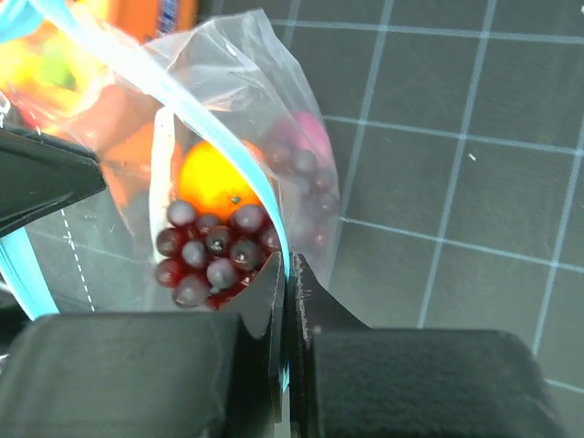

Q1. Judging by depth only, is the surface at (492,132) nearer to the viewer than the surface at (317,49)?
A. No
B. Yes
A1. B. Yes

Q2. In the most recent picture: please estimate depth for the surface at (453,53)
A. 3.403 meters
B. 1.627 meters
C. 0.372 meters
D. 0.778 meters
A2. C. 0.372 meters

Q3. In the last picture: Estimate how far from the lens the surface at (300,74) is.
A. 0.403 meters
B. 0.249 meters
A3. A. 0.403 meters

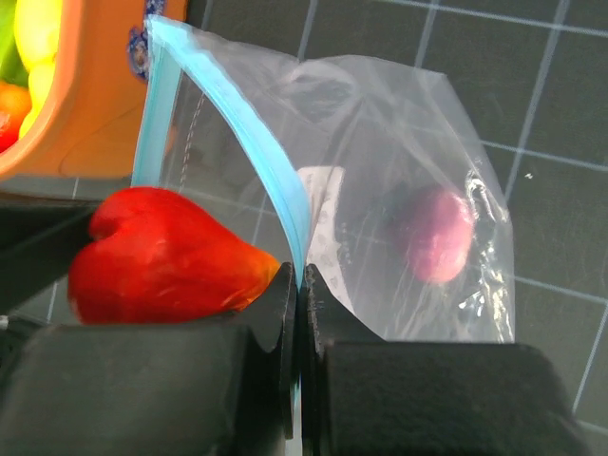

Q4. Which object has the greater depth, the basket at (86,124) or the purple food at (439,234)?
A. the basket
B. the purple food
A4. B. the purple food

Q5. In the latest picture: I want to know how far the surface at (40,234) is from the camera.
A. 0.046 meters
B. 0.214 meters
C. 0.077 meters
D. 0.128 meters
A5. D. 0.128 meters

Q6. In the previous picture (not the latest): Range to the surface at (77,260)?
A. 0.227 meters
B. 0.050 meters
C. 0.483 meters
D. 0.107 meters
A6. C. 0.483 meters

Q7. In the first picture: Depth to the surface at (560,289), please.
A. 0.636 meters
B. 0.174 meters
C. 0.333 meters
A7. C. 0.333 meters

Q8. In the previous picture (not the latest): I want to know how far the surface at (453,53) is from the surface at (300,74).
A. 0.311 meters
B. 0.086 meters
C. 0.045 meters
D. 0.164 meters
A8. D. 0.164 meters

